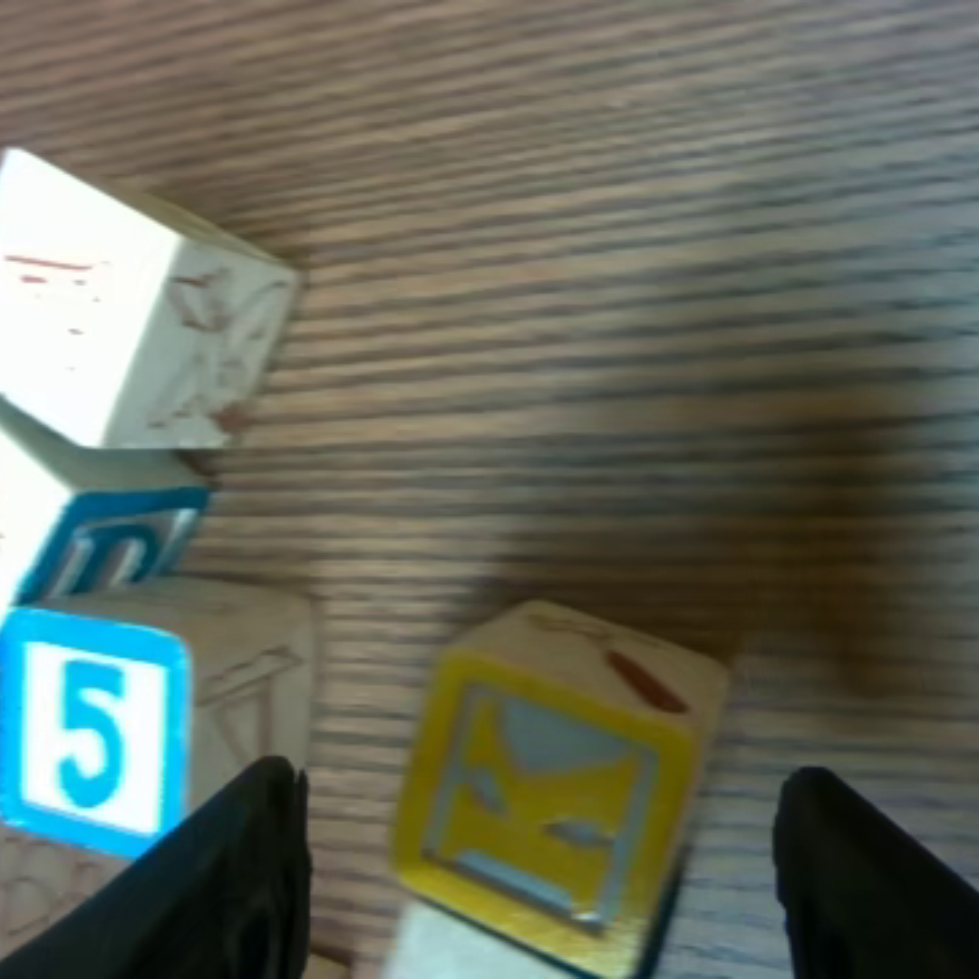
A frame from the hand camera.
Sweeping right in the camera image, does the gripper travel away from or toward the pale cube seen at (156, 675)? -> away from
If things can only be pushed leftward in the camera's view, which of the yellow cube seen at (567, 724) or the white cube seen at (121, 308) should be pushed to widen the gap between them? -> the white cube
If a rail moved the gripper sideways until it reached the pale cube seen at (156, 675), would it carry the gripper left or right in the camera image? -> left
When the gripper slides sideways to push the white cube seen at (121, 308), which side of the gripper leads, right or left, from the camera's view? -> left
